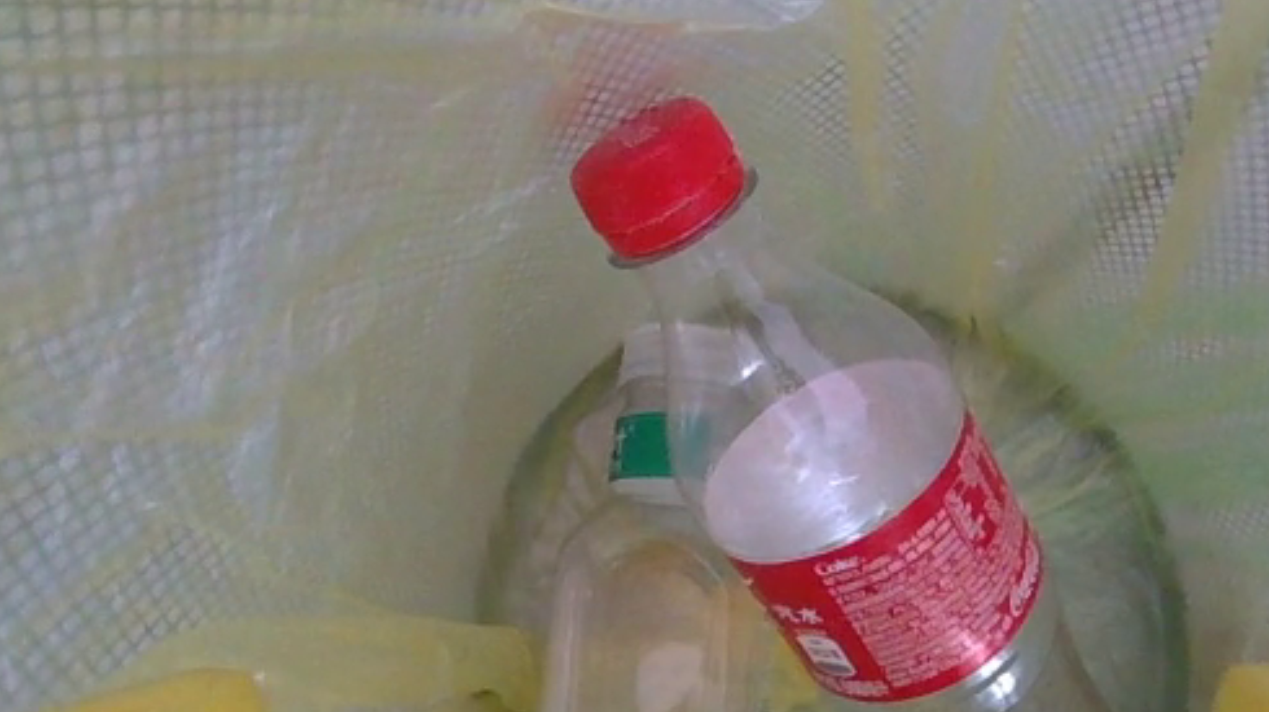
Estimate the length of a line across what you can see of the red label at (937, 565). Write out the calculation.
Physical size ~ 5.6 cm
Edge pixels: (799, 650), (1022, 513)
Size in pixels = sqrt((1022 - 799)**2 + (650 - 513)**2) = 262 px
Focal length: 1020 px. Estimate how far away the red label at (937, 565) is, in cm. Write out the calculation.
Depth = focal length * physical size / size in pixels = 1020 * 5.6 / 262 = 21.8 cm
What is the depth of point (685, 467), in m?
0.22
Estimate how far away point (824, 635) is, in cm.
21.0
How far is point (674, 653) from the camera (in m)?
0.29
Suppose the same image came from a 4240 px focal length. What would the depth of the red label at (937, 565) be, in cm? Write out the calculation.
Depth = focal length * physical size / size in pixels = 4240 * 5.6 / 262 = 90.6 cm
